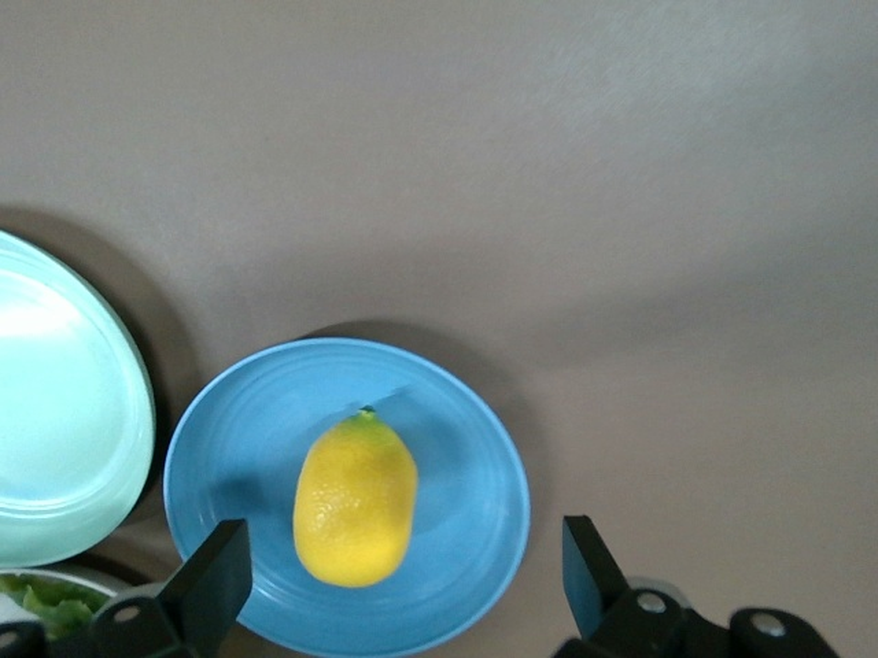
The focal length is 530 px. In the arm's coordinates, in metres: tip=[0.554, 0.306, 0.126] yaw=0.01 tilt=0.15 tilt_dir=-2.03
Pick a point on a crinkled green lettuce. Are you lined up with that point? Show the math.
Crinkled green lettuce: at (65, 606)
Going straight down, the gripper lands at: (434, 391)
Error right in the picture ~ -0.227 m
Error up in the picture ~ -0.141 m
Picture right, in the arm's axes = (cos(yaw), sin(yaw)) = (cos(0.01), sin(0.01)) = (1.000, 0.010)
Picture up, in the arm's axes = (-sin(yaw), cos(yaw)) = (-0.010, 1.000)
Move = error right * picture right + error up * picture up = -0.227 * (1.000, 0.010) + (-0.141) * (-0.010, 1.000) = (-0.226, -0.143) m
Goal = tip + move = (0.554, 0.306) + (-0.226, -0.143) = (0.328, 0.163) m
Distance to move = sqrt((-0.226)**2 + (-0.143)**2) = 0.267 m
Lined up (within 0.02 m)? 0.267 >= 0.02, so no
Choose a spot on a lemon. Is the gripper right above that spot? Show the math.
Lemon: at (358, 480)
Going straight down, the gripper lands at: (434, 391)
Error right in the picture ~ -0.032 m
Error up in the picture ~ -0.029 m
Picture right, in the arm's axes = (cos(yaw), sin(yaw)) = (cos(0.01), sin(0.01)) = (1.000, 0.010)
Picture up, in the arm's axes = (-sin(yaw), cos(yaw)) = (-0.010, 1.000)
Move = error right * picture right + error up * picture up = -0.032 * (1.000, 0.010) + (-0.029) * (-0.010, 1.000) = (-0.032, -0.029) m
Goal = tip + move = (0.554, 0.306) + (-0.032, -0.029) = (0.522, 0.277) m
Distance to move = sqrt((-0.032)**2 + (-0.029)**2) = 0.043 m
Lined up (within 0.02 m)? 0.043 >= 0.02, so no
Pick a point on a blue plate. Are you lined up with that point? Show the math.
Blue plate: at (244, 435)
Going straight down, the gripper lands at: (434, 391)
Error right in the picture ~ -0.105 m
Error up in the picture ~ -0.028 m
Picture right, in the arm's axes = (cos(yaw), sin(yaw)) = (cos(0.01), sin(0.01)) = (1.000, 0.010)
Picture up, in the arm's axes = (-sin(yaw), cos(yaw)) = (-0.010, 1.000)
Move = error right * picture right + error up * picture up = -0.105 * (1.000, 0.010) + (-0.028) * (-0.010, 1.000) = (-0.105, -0.029) m
Goal = tip + move = (0.554, 0.306) + (-0.105, -0.029) = (0.449, 0.277) m
Distance to move = sqrt((-0.105)**2 + (-0.029)**2) = 0.109 m
Lined up (within 0.02 m)? 0.109 >= 0.02, so no
